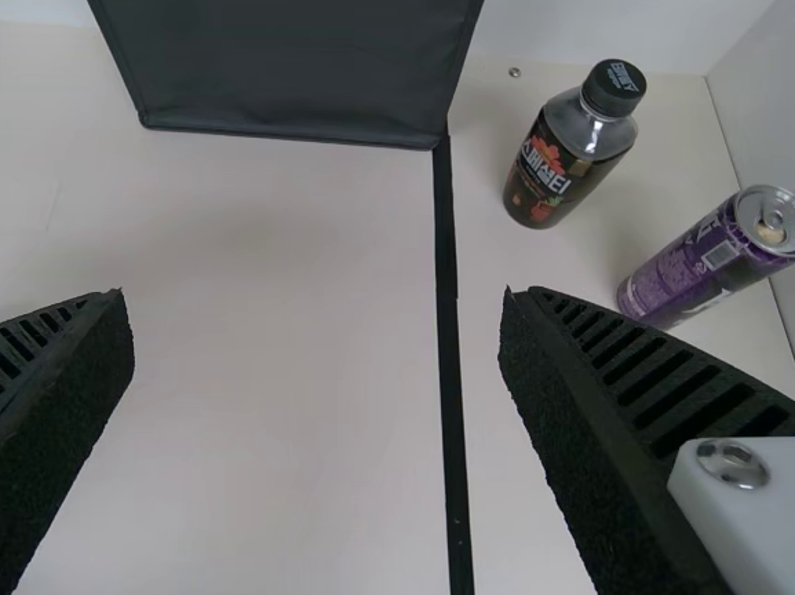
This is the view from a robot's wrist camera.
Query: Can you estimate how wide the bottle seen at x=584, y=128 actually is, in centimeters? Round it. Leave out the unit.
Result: 7
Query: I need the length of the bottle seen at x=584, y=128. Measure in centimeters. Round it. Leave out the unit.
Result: 16
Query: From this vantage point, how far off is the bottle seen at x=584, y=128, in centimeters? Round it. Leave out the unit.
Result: 40
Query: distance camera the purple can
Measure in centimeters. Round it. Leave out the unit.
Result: 35
